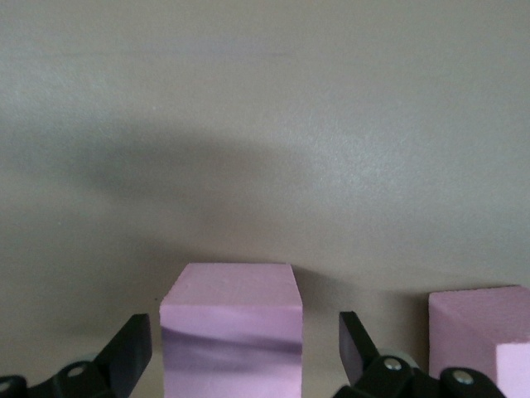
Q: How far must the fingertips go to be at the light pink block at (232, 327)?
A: 2.9 centimetres
